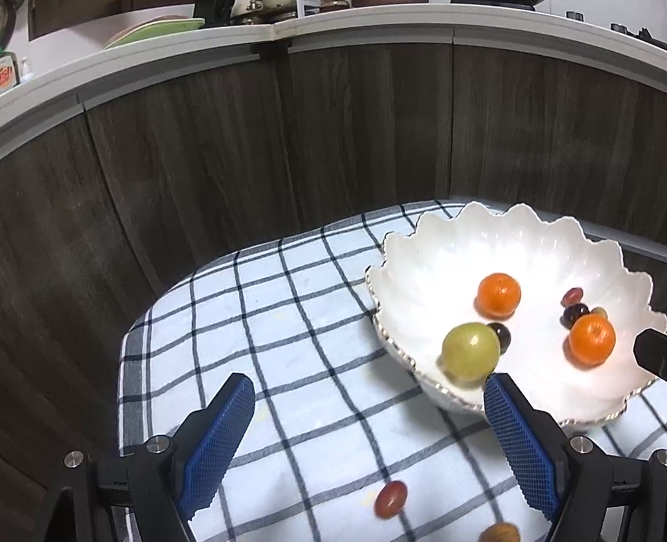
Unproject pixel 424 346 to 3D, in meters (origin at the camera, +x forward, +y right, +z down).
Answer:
(0.280, 0.080, 0.066)

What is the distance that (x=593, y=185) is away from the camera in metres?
0.464

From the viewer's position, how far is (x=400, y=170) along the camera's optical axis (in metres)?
0.656

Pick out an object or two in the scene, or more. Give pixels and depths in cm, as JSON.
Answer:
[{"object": "brownish fruit", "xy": [499, 540], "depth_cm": 13.0}, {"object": "red grape", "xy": [391, 499], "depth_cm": 17.5}, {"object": "checked cloth", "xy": [292, 299], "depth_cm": 36.4}]

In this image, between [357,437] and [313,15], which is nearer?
[357,437]

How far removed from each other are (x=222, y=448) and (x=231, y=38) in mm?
642

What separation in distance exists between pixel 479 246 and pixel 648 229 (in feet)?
1.533

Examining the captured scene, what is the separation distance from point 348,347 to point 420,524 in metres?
0.173

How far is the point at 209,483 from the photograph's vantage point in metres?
0.070

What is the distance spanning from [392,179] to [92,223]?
22.33 inches

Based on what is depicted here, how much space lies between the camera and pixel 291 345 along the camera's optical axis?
313 millimetres

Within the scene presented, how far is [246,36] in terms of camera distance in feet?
1.671

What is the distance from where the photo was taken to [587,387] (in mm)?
208

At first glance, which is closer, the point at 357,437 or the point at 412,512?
the point at 412,512

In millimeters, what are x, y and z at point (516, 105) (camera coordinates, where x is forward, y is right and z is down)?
(465, 310, -298)

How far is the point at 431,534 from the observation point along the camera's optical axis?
0.159 m

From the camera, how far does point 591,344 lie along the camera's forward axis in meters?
0.214

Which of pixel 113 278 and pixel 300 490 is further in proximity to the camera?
pixel 113 278
